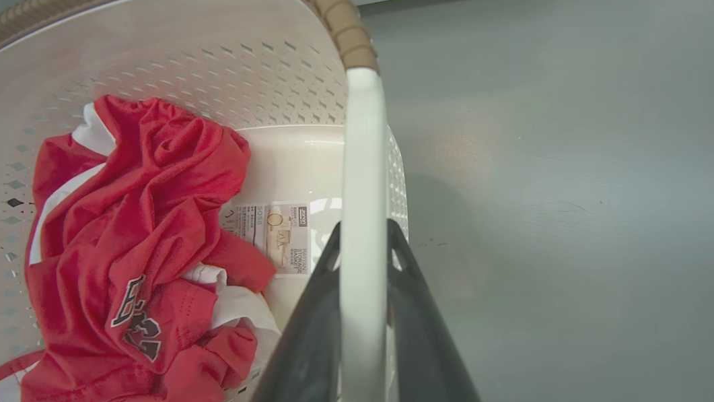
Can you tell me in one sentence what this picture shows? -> A close view from above of a white basket holding crumpled red and white clothing, with dark gripper fingers at its rim and a plain grey-green surface to the right.
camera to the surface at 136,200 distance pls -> approx. 0.203m
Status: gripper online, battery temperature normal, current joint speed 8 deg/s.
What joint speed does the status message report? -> 8 deg/s
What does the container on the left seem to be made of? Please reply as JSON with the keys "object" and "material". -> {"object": "container", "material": "plastic"}
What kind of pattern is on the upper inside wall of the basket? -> Rows of small diamond-shaped holes
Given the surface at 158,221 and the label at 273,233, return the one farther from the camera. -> the label at 273,233
